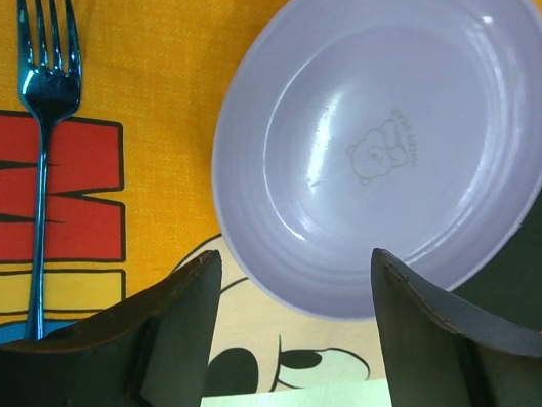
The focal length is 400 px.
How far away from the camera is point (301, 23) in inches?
6.86

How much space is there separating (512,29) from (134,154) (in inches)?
7.89

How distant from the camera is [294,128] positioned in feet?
0.68

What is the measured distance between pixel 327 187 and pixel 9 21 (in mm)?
163

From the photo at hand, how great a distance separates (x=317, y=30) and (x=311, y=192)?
85 millimetres

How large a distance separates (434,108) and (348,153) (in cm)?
5.6

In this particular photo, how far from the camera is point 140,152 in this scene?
0.645 feet

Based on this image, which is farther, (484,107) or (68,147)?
(484,107)

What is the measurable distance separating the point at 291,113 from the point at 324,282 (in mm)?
105

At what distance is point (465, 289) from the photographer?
0.951 feet

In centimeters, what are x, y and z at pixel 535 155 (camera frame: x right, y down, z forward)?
(15.8, -2.9, 23.0)

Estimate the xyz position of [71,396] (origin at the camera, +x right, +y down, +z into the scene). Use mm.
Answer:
(-27, 27, 56)

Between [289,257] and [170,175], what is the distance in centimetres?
8.2

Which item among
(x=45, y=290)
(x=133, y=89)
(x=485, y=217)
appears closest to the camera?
(x=133, y=89)

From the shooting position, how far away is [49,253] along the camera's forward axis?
0.680ft

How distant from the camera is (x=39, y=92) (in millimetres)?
177

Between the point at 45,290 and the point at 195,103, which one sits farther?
the point at 45,290

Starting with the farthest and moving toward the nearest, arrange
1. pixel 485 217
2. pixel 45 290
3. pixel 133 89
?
1. pixel 485 217
2. pixel 45 290
3. pixel 133 89

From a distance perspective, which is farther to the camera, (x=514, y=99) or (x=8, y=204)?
(x=514, y=99)

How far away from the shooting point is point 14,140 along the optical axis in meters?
0.18

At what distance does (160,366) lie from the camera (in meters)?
0.09

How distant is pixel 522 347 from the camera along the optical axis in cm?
5.9

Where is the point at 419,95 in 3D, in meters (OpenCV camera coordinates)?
(0.082, -0.059, 0.216)
